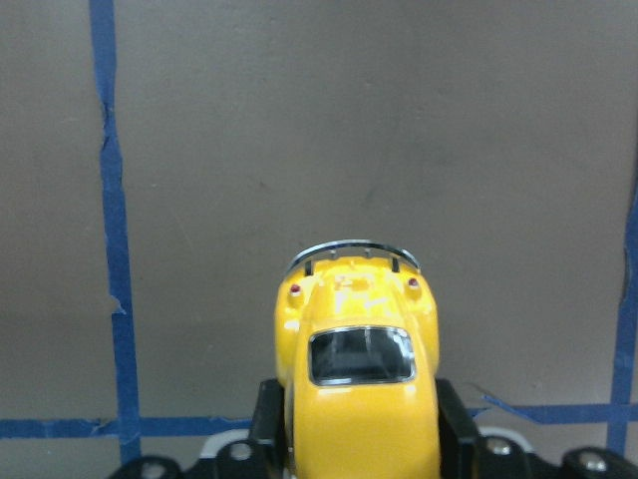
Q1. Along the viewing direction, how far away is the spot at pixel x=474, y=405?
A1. From where the picture was taken, the spot at pixel x=474, y=405 is about 22.2 cm away.

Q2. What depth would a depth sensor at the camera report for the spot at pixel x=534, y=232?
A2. The picture puts the spot at pixel x=534, y=232 at a depth of 21.2 cm.

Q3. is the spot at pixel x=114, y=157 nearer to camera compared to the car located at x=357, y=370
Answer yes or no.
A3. no

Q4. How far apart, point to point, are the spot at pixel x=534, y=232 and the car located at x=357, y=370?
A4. The spot at pixel x=534, y=232 and the car located at x=357, y=370 sit about 13.7 cm from each other.

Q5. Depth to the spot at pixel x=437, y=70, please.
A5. The depth of the spot at pixel x=437, y=70 is 20.2 cm.

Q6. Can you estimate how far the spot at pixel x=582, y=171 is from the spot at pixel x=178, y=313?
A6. The direct distance between the spot at pixel x=178, y=313 and the spot at pixel x=582, y=171 works out to 19.6 cm.

